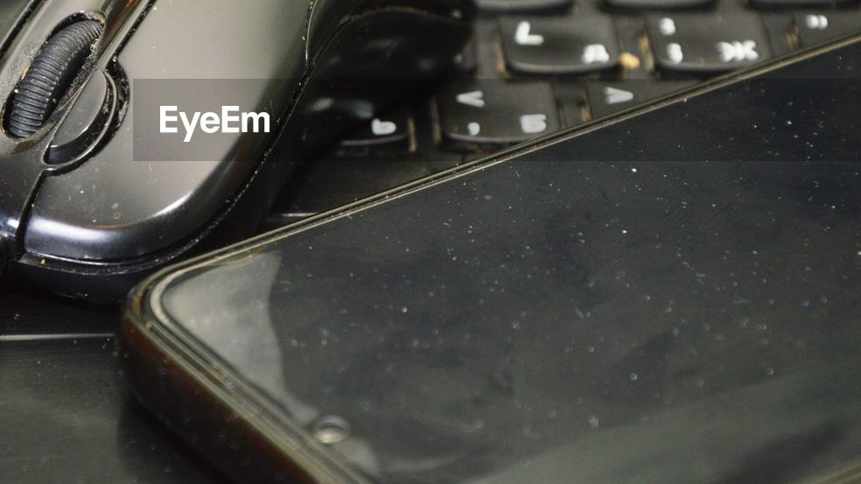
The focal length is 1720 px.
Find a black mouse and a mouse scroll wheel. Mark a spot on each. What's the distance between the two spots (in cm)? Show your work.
Black mouse: at (157, 45), depth ≈ 20.9 cm
Mouse scroll wheel: at (50, 76), depth ≈ 20.7 cm
Difference in the image plane ≈ 1.3 cm
Depth difference = 20.9 - 20.7 = 0.2 cm
Straight-line distance = sqrt(difference in the image plane^2 + depth difference^2) = sqrt(1.3^2 + 0.2^2) = 1.3 cm
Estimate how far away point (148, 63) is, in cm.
20.7
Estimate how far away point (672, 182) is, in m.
0.209
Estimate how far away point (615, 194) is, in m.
0.207
